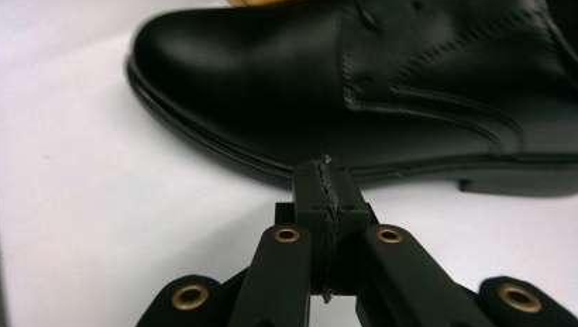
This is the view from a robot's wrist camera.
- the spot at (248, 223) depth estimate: 0.17 m.
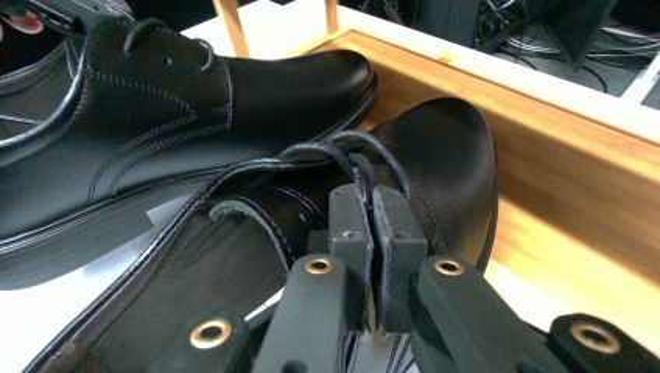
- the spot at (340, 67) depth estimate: 0.25 m.
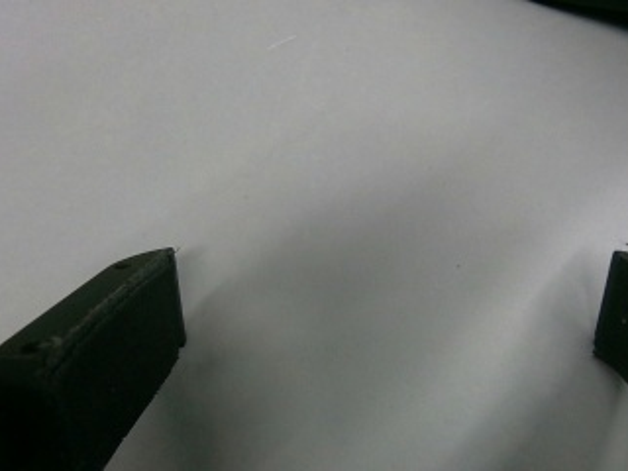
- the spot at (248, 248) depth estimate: 0.11 m.
